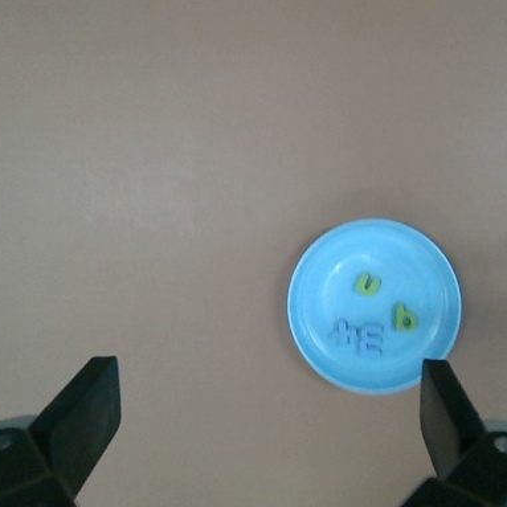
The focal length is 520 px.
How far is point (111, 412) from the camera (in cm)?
14.6
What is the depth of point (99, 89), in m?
0.639
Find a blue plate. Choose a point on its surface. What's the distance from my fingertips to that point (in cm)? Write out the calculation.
Where the fingertips would meet: at (269, 389), depth ~ 16.4 cm
Blue plate: at (375, 307), depth ~ 61.1 cm
Forward = object depth - fingertip depth = 61.1 - 16.4 = 44.7 cm
Right of the fingertips ~ 9.7 cm
Down from the fingertips ~ 7.2 cm
Straight-line distance = sqrt(forward**2 + right**2 + down**2) = sqrt(44.7**2 + 9.7**2 + 7.2**2) = 46.3 cm
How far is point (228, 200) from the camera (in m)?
0.628
